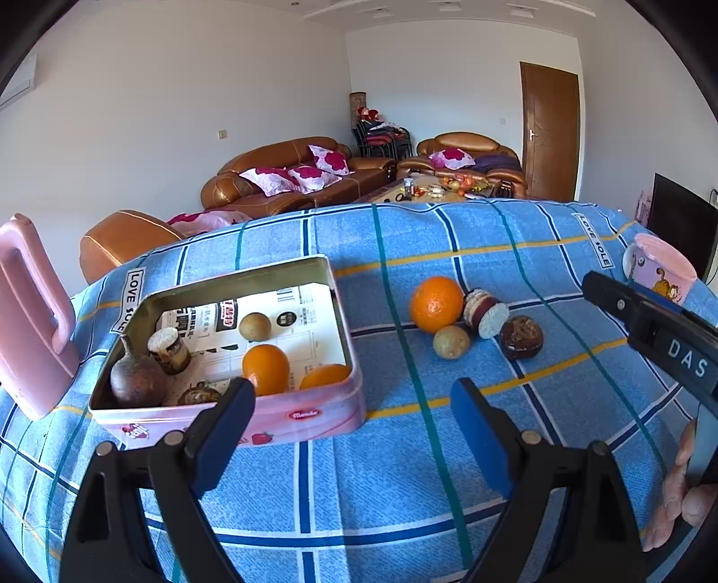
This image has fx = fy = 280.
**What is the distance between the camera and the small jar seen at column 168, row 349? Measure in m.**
approximately 0.188 metres

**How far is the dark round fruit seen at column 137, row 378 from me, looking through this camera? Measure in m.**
approximately 0.151 metres

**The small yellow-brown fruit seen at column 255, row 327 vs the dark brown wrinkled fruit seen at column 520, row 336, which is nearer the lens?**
the dark brown wrinkled fruit

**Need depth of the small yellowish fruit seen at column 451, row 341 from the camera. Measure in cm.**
approximately 18.2 centimetres

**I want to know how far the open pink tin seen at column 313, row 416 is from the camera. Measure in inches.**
approximately 5.4 inches

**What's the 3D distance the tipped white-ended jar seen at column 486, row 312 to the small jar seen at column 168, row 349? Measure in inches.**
approximately 10.0 inches

